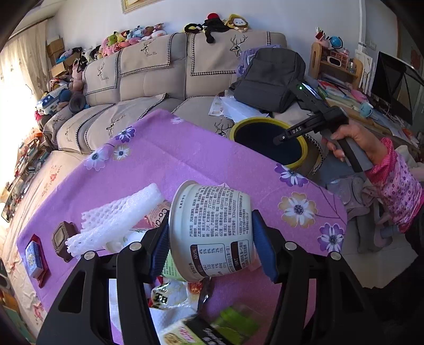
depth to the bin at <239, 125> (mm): 483
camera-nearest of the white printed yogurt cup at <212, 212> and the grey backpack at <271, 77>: white printed yogurt cup
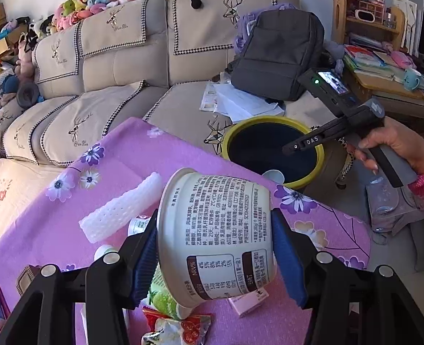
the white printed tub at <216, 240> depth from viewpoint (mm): 102
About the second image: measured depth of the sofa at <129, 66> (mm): 1237
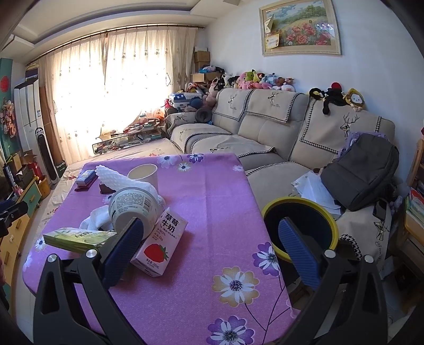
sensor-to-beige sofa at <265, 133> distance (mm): 1431
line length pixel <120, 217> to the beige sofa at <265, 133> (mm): 1454
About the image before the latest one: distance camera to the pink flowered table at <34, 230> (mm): 330
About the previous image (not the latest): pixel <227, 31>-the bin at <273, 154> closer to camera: bin at <273, 154>
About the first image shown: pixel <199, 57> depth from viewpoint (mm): 1012
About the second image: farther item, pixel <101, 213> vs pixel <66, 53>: pixel <66, 53>
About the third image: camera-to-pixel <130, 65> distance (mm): 2070
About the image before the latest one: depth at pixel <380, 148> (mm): 247
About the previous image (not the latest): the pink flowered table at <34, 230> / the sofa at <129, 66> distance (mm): 1215
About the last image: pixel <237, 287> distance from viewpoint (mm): 207
